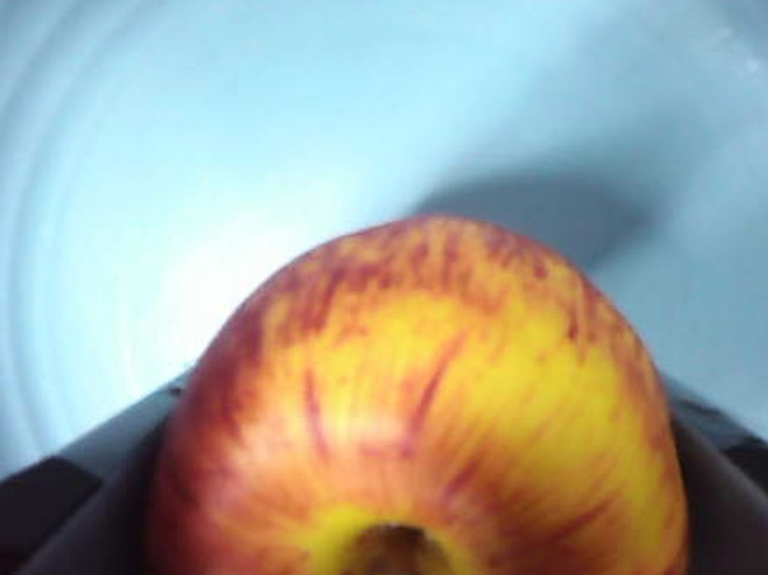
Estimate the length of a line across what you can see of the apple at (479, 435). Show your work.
Physical size ~ 5.9 cm
Edge pixels: (165, 435), (670, 435)
Size in the image = 670 - 165 = 505 px
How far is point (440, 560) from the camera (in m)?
0.082
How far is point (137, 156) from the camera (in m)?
0.155
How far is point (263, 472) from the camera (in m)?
0.082
